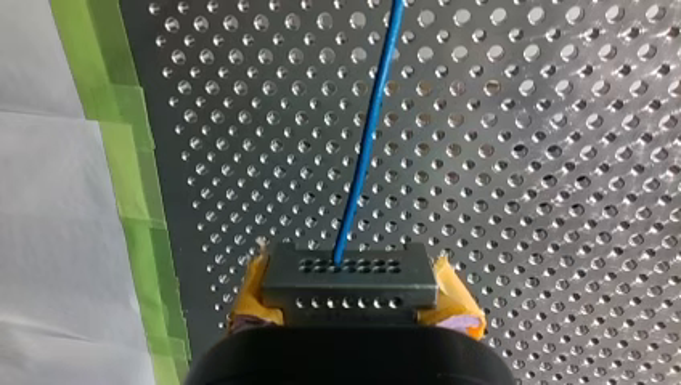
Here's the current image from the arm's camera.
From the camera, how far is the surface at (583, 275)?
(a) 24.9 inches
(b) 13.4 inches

(b) 13.4 inches

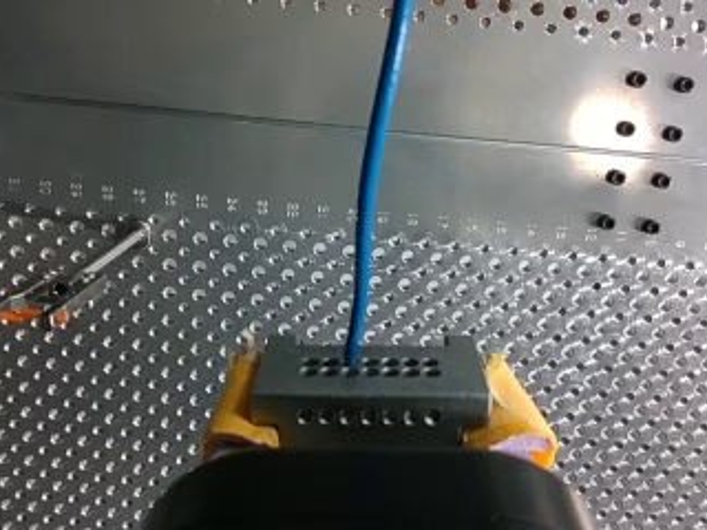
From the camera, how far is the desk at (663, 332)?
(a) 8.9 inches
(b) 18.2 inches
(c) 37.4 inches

(b) 18.2 inches

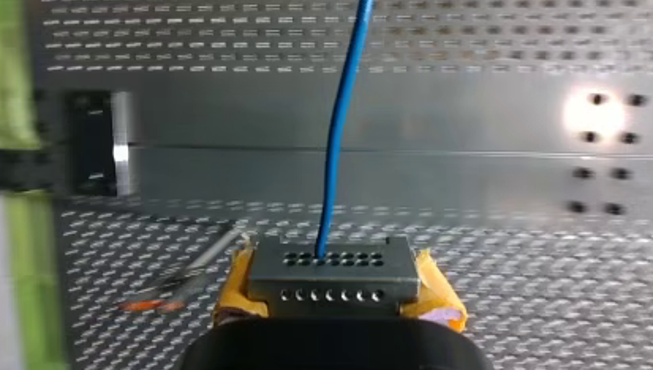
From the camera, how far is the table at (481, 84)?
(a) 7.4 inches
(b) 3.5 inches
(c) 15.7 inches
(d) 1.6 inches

(c) 15.7 inches

